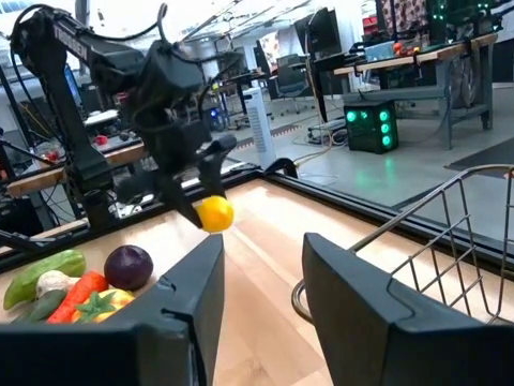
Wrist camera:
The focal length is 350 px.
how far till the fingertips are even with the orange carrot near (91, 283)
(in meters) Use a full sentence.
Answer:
The orange carrot near (91, 283) lies ahead of the gripper tips, along the gripper axis, by 0.308 m.
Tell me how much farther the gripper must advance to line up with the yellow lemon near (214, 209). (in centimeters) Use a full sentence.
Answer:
The forward distance from the fingertips along the tool axis to the yellow lemon near (214, 209) is 33.0 cm.
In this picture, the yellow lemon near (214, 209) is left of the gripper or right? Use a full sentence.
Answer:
From the hand's current position, the yellow lemon near (214, 209) is to the left.
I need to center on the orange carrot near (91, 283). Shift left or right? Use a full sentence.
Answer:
Horizontally, the orange carrot near (91, 283) is offset from the gripper to the left.
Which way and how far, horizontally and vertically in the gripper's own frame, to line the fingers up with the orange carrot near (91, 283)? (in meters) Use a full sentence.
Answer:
To center the orange carrot near (91, 283) on the tool axis, the gripper moves 0.196 m left and 0.228 m down.
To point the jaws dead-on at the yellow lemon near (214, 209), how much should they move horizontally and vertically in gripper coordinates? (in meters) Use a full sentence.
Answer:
Aligning the claw with the yellow lemon near (214, 209) in the gripper frame takes 0.026 m left and 0.126 m down.
